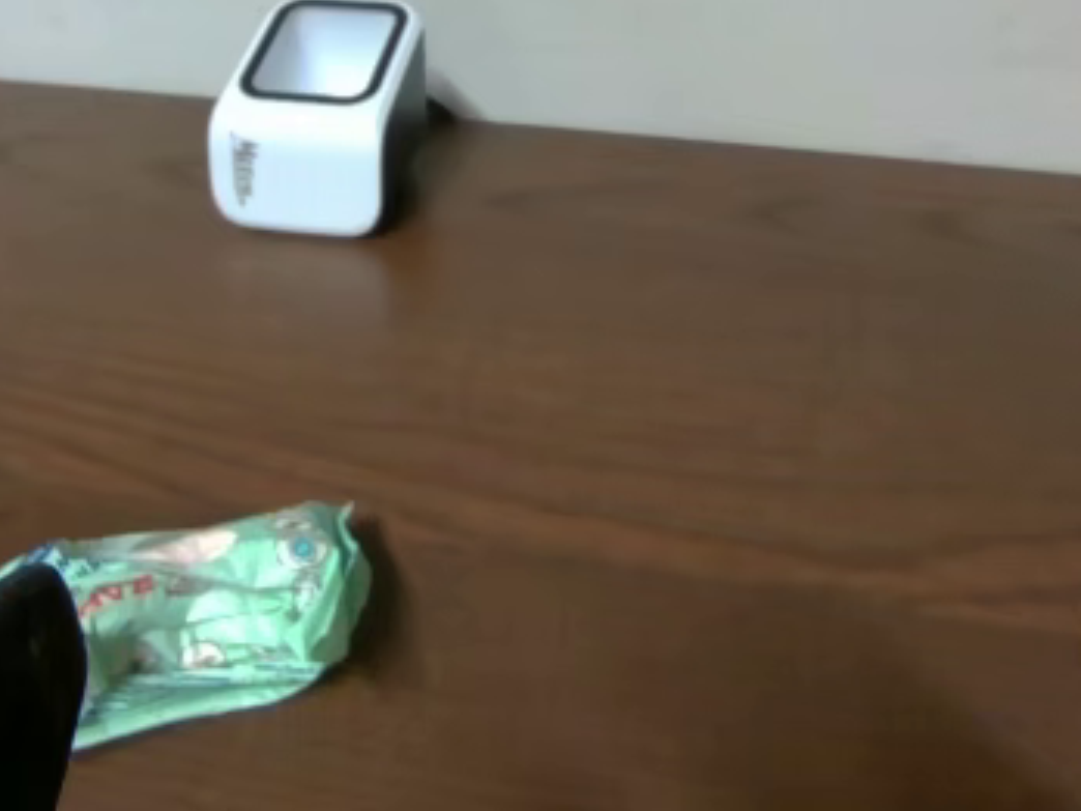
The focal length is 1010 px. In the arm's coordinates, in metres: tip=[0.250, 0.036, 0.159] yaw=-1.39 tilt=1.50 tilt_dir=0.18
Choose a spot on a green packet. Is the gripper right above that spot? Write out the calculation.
Green packet: at (218, 607)
Where the gripper would land: below the picture
Gap right in the picture ≈ -0.086 m
Gap up in the picture ≈ 0.116 m
Picture right, in the arm's axes = (cos(yaw), sin(yaw)) = (cos(-1.39), sin(-1.39)) = (0.180, -0.984)
Picture up, in the arm's axes = (-sin(yaw), cos(yaw)) = (0.984, 0.180)
Move = gap right * picture right + gap up * picture up = -0.086 * (0.180, -0.984) + 0.116 * (0.984, 0.180) = (0.099, 0.106) m
Goal = tip + move = (0.250, 0.036) + (0.099, 0.106) = (0.349, 0.142) m
Distance to move = sqrt(0.099^2 + 0.106^2) = 0.145 m
Lined up (within 0.02 m)? 0.145 >= 0.02, so no
